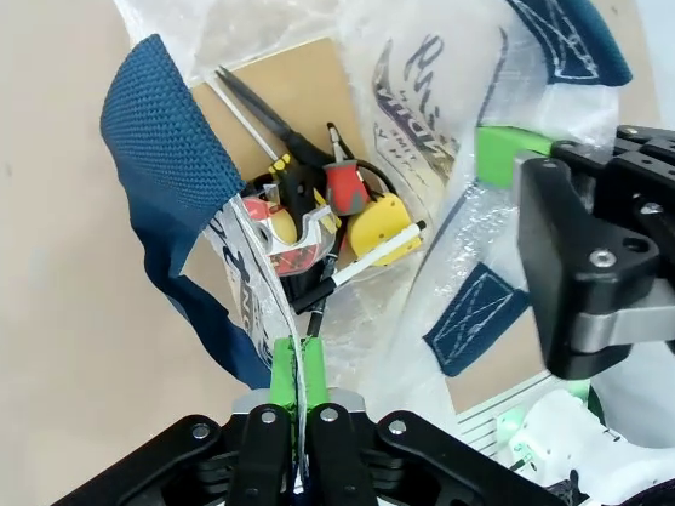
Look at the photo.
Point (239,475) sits 86mm from the camera.
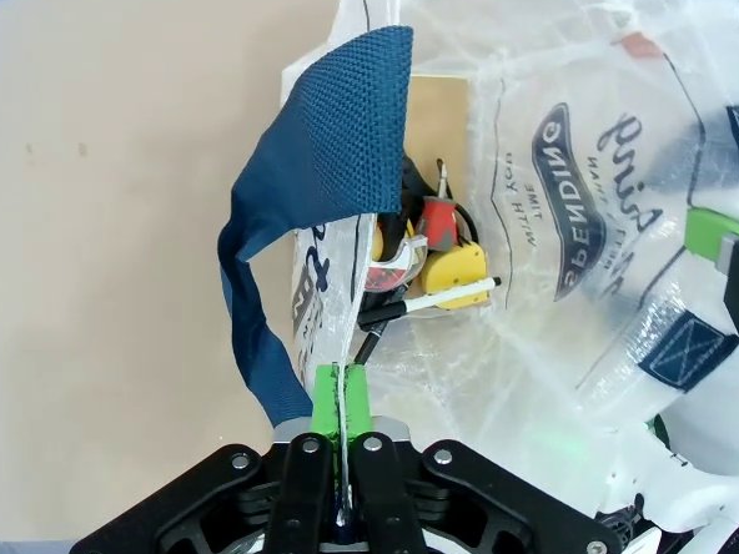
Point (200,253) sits 377mm from the camera.
